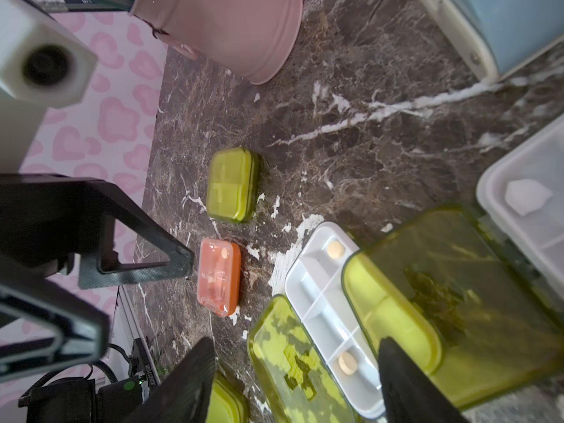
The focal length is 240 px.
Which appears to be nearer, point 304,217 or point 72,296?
point 72,296

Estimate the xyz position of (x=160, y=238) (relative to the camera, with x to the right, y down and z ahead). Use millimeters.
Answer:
(-75, 15, 153)

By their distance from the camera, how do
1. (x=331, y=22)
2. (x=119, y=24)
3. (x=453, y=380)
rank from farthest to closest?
(x=119, y=24) → (x=331, y=22) → (x=453, y=380)

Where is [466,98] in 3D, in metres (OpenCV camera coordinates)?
(0.095, -0.054, 0.119)

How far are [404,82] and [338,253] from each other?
0.105m

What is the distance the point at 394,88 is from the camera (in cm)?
14.8

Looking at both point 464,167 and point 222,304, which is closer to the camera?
point 464,167

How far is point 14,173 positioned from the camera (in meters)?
0.140

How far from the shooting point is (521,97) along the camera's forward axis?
10.4cm

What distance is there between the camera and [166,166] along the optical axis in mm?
451

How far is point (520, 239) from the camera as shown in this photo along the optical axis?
0.090m

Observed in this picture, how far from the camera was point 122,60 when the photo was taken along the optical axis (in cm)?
53.1

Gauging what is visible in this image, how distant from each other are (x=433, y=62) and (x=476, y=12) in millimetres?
54

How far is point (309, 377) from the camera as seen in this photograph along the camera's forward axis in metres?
0.176

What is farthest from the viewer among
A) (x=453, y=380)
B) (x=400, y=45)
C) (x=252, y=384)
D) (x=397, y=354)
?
(x=252, y=384)

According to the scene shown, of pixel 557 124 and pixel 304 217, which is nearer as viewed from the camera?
pixel 557 124

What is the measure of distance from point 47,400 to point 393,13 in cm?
55.3

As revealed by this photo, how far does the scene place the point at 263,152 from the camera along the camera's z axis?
24.0 cm

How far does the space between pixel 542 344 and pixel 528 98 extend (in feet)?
0.321

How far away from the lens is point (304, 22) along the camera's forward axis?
0.214 metres

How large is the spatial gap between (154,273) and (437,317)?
167 millimetres

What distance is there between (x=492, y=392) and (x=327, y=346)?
0.081m

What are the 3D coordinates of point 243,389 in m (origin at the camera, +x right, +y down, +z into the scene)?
(-0.036, 0.161, 0.235)
